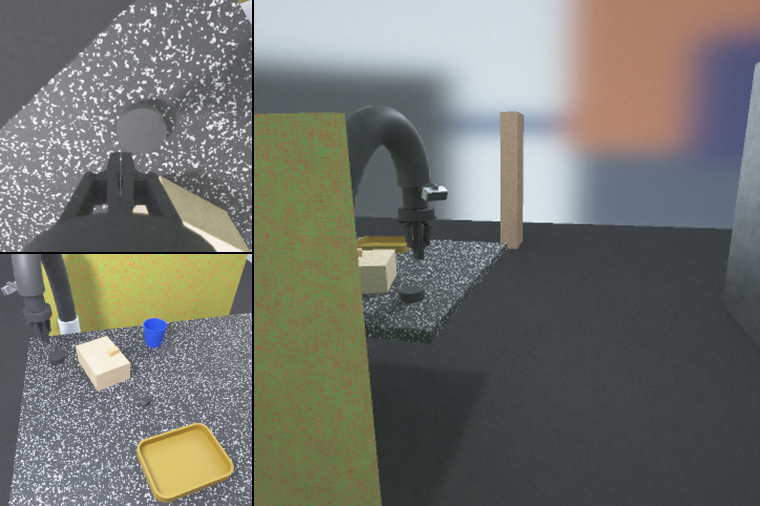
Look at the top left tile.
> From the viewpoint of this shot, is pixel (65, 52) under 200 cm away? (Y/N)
Y
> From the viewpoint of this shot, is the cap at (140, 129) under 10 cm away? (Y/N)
N
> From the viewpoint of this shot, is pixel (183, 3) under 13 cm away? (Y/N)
N
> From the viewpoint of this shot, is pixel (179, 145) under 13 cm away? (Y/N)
N
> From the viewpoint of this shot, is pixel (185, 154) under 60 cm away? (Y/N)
Y
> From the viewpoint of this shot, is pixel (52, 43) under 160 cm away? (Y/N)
Y
